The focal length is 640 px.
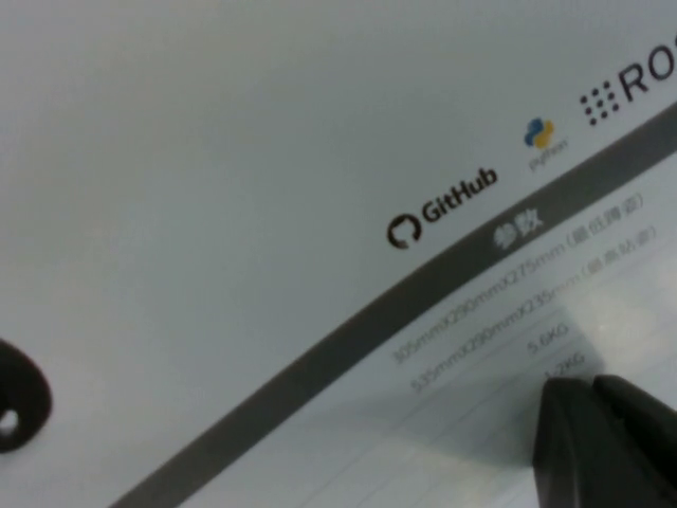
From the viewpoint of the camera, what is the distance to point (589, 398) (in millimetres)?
99

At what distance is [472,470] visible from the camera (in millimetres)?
113

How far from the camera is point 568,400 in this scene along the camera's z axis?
0.100m

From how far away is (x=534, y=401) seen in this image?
0.113 metres

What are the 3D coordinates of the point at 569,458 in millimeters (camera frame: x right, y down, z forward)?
(33, 27, 89)

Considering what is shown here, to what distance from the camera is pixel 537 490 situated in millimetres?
113

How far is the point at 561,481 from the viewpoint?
97mm

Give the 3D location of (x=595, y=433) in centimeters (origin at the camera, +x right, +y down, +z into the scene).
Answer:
(3.6, 2.4, 8.9)

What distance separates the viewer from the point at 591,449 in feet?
0.278

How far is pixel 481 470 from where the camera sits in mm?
114
